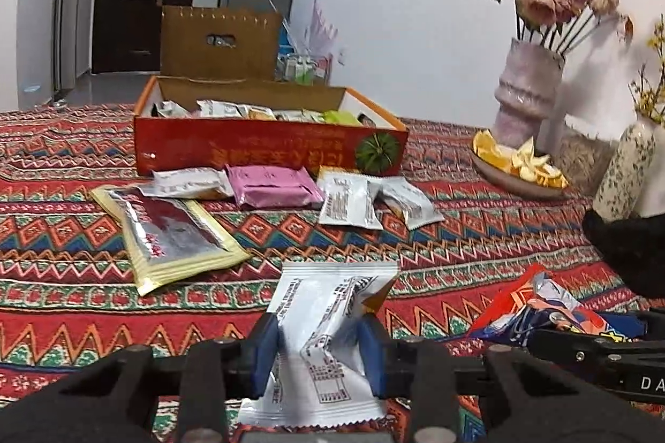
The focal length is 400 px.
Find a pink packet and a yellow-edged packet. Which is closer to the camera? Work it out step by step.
Pink packet: at (258, 185), depth ≈ 39.1 cm
Yellow-edged packet: at (172, 241), depth ≈ 30.4 cm
Depths: 30.4 < 39.1
Closer: yellow-edged packet
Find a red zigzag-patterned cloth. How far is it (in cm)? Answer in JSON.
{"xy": [15, 289], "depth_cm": 23.1}
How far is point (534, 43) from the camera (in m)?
0.644
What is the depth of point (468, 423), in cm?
21.2
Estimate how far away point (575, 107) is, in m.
0.719
